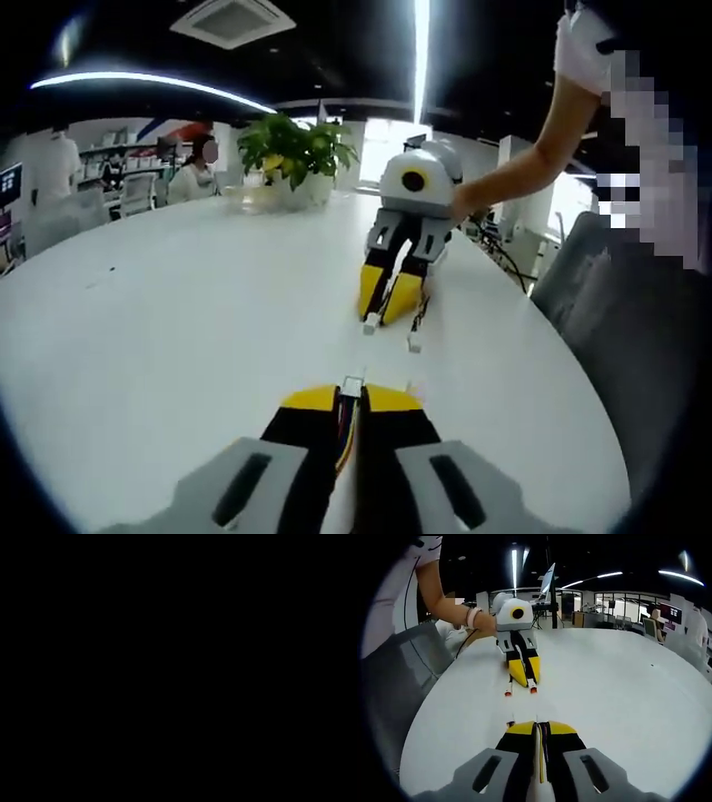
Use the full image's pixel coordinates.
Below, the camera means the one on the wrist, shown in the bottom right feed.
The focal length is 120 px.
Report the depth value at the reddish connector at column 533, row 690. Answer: Estimated at 18.0 cm.
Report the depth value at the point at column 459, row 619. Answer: Estimated at 24.9 cm.
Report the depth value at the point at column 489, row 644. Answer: Estimated at 42.8 cm.
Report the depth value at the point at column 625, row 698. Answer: Estimated at 14.6 cm.
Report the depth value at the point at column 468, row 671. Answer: Estimated at 24.4 cm.
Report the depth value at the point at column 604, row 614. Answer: Estimated at 379.3 cm.
